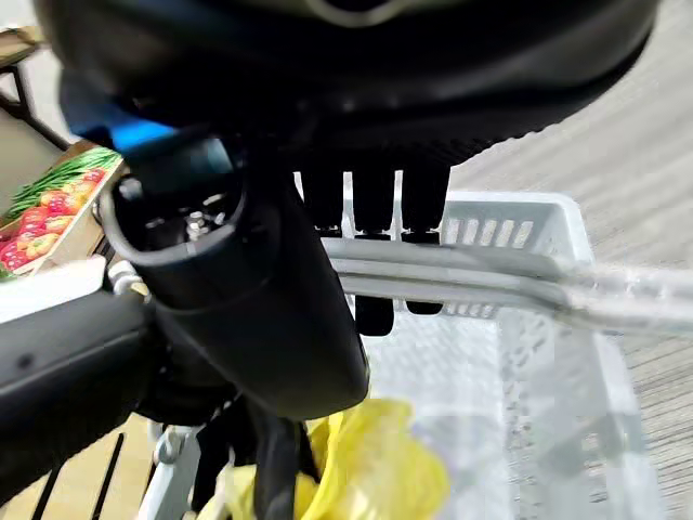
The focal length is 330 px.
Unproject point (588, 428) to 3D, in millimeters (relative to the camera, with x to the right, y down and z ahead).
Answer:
(152, 100, 204)

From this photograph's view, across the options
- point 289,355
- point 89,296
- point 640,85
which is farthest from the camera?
point 640,85

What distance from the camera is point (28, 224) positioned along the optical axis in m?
0.667

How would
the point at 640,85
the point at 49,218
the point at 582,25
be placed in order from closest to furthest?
the point at 582,25
the point at 49,218
the point at 640,85

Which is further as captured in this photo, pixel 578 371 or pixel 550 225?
pixel 550 225

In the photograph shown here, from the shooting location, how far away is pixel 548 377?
26.3 cm

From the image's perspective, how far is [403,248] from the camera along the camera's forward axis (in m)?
0.111

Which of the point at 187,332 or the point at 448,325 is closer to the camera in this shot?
the point at 187,332

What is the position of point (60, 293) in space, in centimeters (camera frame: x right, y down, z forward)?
(-7.9, 0.6, 9.0)

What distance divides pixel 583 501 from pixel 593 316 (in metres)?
0.164

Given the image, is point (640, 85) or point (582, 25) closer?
point (582, 25)

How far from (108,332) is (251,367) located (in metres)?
0.047

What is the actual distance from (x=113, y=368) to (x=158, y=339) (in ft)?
0.039

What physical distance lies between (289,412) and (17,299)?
8.0 centimetres

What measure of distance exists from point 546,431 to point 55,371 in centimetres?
30.7

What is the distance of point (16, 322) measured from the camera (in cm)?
8.0

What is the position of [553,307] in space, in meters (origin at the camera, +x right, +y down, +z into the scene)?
(0.073, 0.013, 0.115)

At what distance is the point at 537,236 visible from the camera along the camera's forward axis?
0.985 feet

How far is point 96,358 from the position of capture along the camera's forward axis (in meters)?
0.081

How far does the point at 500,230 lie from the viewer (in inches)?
12.18

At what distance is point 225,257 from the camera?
0.051 metres

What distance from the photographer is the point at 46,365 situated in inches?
2.94

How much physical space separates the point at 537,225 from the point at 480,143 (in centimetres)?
27.2
